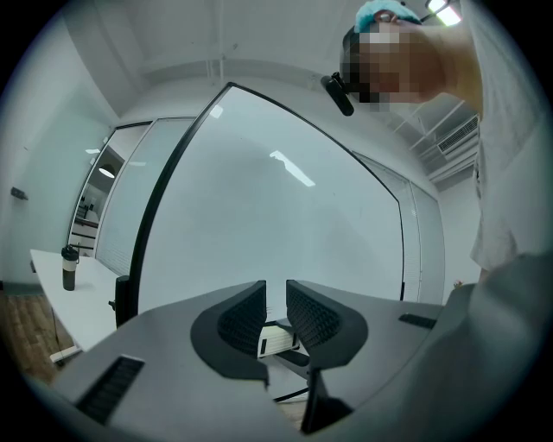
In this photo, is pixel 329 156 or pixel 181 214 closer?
pixel 181 214

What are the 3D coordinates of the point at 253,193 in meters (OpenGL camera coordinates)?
(-0.046, 0.053, -0.259)

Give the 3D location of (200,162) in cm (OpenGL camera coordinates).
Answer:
(-14.8, 11.1, -22.0)

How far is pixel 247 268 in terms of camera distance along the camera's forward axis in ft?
0.746

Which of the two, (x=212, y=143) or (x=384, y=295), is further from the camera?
(x=384, y=295)

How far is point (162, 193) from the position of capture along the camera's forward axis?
0.182 metres

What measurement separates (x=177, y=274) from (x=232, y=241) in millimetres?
109

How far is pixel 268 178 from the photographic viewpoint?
28.1cm

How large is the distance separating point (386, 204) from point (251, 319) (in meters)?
0.826

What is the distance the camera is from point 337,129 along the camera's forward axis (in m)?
1.206

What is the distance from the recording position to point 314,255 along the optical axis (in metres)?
0.301

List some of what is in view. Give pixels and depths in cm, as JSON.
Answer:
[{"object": "distant eraser", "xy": [278, 339], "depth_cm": 18.8}, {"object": "board", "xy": [276, 208], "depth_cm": 27.7}]

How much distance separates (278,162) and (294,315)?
0.992 ft

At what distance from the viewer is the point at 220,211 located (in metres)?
0.225

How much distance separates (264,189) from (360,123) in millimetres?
1973

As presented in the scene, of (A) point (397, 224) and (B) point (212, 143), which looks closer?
(B) point (212, 143)

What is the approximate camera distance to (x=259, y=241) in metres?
0.247

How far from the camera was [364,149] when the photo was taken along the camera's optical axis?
3.950ft
